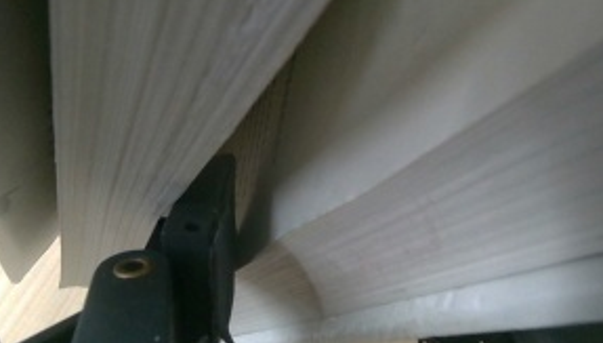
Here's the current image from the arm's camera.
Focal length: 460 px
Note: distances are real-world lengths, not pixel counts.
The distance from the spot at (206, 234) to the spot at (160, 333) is 22 mm.
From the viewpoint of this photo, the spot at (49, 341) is 61 mm away.
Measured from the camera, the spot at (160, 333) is 56 mm away.
